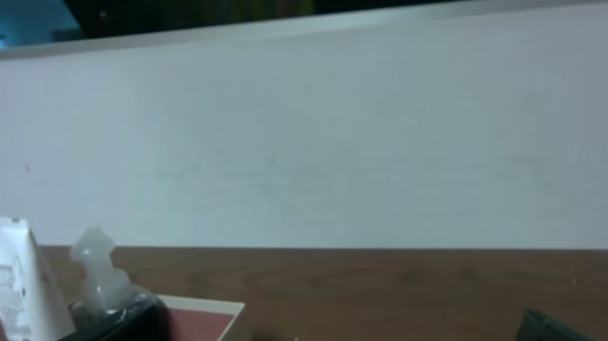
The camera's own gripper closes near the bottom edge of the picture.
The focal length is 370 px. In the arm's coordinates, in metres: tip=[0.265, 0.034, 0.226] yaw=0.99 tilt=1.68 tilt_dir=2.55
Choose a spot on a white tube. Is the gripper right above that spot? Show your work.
White tube: at (31, 306)
Spot straight below the gripper: below the image
Offset right in the image ≈ -0.250 m
Offset up in the image ≈ 0.166 m
Image right, in the arm's axes = (cos(yaw), sin(yaw)) = (cos(0.99), sin(0.99)) = (0.549, 0.836)
Image up, in the arm's axes = (-sin(yaw), cos(yaw)) = (-0.836, 0.549)
Move = offset right × image right + offset up × image up = -0.250 × (0.549, 0.836) + 0.166 × (-0.836, 0.549) = (-0.276, -0.118) m
Target = tip + move = (0.265, 0.034) + (-0.276, -0.118) = (-0.011, -0.084) m
Length of the move = √((-0.276)² + (-0.118)²) = 0.300 m
Lined up (within 0.02 m)? 0.300 ≥ 0.02, so no
